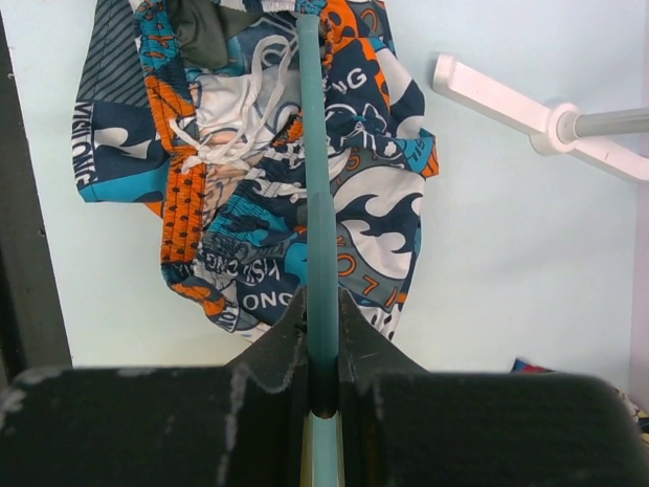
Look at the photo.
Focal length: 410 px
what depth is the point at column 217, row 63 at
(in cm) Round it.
30 cm
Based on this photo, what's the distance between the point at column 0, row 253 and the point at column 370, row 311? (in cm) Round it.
29 cm
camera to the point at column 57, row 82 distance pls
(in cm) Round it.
30 cm
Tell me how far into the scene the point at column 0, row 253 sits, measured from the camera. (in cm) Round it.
31 cm
